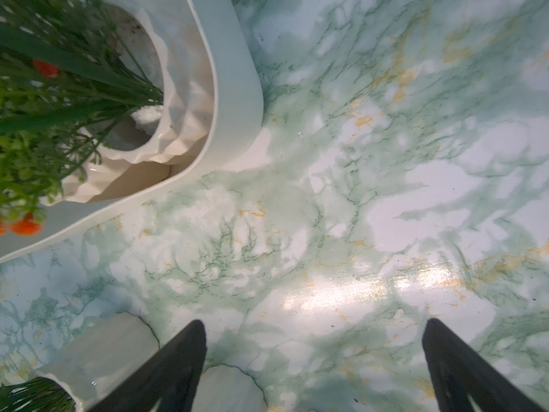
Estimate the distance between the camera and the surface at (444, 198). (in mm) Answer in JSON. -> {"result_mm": 159}
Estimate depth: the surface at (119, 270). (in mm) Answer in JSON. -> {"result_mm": 303}
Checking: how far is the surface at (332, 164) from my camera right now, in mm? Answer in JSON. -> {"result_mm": 185}
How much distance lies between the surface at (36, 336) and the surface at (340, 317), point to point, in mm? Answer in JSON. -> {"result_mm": 459}
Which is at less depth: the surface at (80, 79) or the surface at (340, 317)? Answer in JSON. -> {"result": "surface at (80, 79)"}
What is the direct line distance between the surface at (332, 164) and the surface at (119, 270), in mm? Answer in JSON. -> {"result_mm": 278}
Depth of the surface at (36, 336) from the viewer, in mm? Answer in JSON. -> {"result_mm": 398}
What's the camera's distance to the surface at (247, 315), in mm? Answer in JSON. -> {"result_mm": 250}
